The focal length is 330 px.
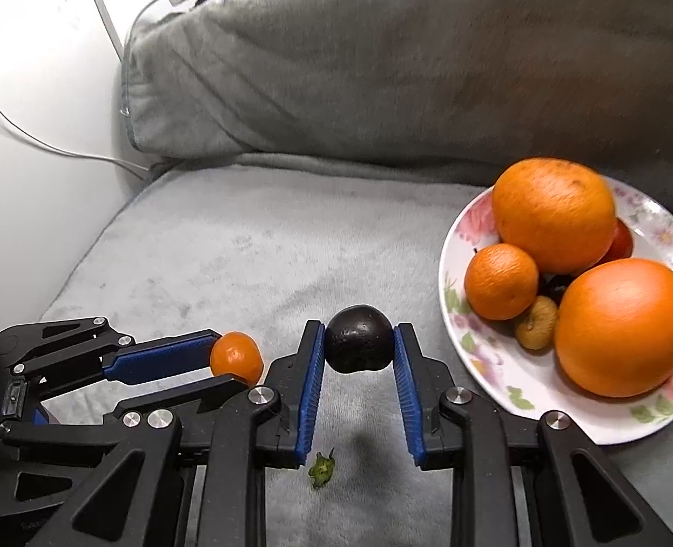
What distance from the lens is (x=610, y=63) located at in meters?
0.115

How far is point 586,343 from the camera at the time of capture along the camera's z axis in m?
0.103

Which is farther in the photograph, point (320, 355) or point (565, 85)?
point (565, 85)

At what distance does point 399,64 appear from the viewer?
0.608 feet

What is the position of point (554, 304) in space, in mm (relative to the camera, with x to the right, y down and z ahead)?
(110, 18, 143)

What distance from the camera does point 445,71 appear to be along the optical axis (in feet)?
0.573

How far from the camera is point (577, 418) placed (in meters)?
0.106

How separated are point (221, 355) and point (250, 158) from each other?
278 millimetres

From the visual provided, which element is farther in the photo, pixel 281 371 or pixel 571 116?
pixel 571 116

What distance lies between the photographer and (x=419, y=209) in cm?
24.0

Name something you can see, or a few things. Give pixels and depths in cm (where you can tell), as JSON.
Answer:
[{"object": "brownish fruit", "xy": [537, 321], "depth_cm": 14.0}, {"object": "floral plate", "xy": [647, 418]}, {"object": "dark round fruit", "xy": [358, 339], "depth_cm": 11.5}, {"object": "cable", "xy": [18, 128]}, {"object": "small mandarin", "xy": [502, 281], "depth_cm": 13.5}, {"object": "small green leaf scrap", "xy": [322, 469], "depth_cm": 14.3}]

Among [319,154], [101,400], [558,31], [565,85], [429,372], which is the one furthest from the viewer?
[319,154]

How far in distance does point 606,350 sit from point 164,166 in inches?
19.57

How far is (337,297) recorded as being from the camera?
21.3cm

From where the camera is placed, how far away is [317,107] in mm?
249

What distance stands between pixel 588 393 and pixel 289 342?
6.71 inches

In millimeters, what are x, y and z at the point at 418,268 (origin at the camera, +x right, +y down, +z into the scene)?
(53, -3, 208)

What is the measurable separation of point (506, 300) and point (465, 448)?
0.302ft
